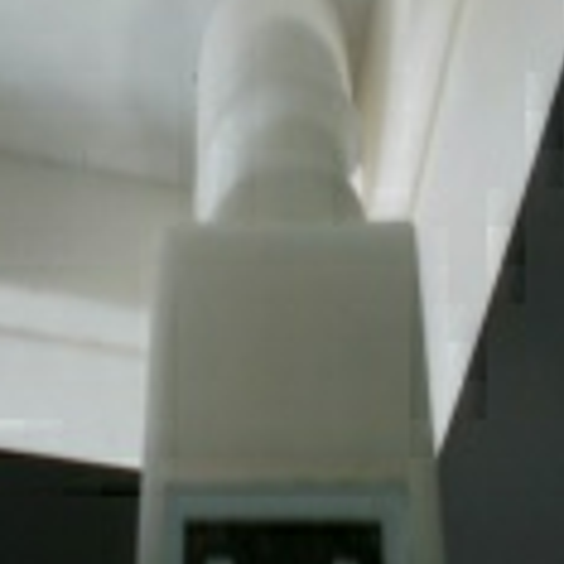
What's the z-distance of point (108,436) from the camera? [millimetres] 163 mm
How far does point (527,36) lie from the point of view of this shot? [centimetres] 14 cm
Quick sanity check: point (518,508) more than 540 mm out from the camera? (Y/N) N
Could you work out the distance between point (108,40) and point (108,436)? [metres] 0.05 m
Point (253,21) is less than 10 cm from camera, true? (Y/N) N
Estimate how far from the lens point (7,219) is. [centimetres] 16 cm
